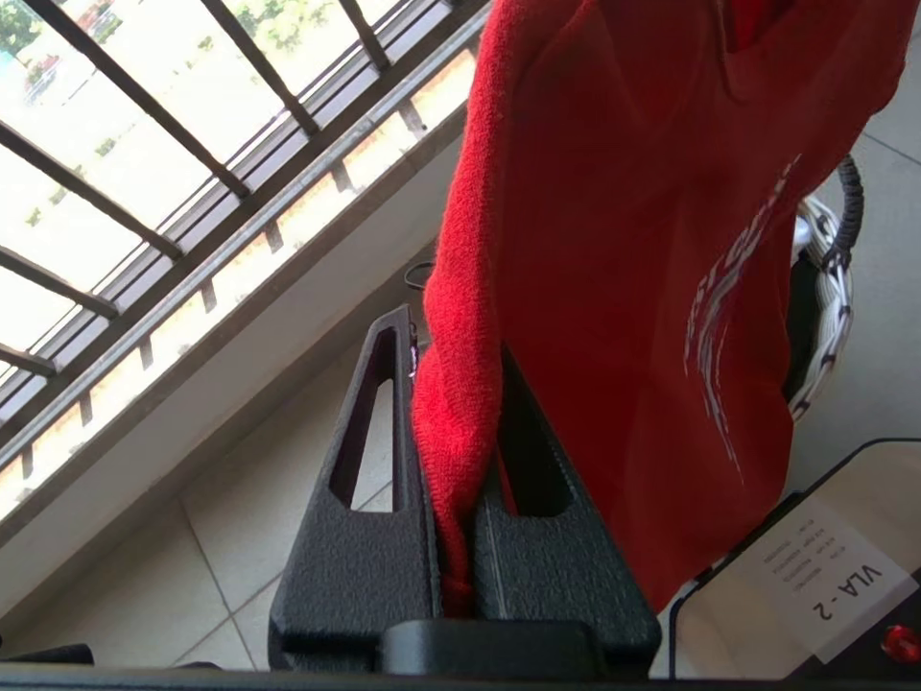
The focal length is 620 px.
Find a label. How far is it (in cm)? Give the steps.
Position in the image: (833, 583)
Edge pixels: (778, 615), (866, 539)
Size in pixels = sqrt((866 - 778)^2 + (615 - 539)^2) = 116 px
Physical size: about 9.9 cm
Distance = focal length * physical size / size in pixels = 620 * 9.9 / 116 = 52.9 cm
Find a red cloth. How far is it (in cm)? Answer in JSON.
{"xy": [654, 140], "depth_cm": 12.3}
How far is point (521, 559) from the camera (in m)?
0.075
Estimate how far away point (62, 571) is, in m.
1.128
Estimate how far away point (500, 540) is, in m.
0.077
